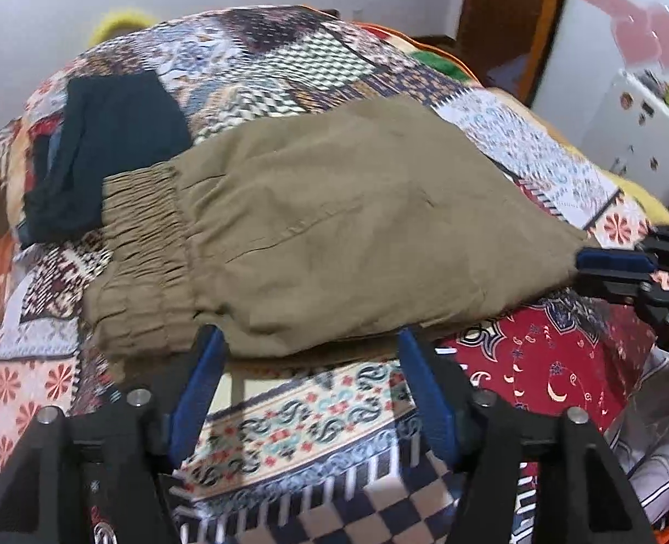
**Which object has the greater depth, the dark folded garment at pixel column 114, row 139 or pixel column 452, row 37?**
Pixel column 452, row 37.

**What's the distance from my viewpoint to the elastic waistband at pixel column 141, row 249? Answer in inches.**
6.6 inches.

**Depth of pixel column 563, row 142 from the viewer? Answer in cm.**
37.0 centimetres.

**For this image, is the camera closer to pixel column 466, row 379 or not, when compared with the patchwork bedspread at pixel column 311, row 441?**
Yes.

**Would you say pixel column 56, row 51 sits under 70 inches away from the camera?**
Yes.

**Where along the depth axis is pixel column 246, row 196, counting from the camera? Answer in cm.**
18.1 centimetres.

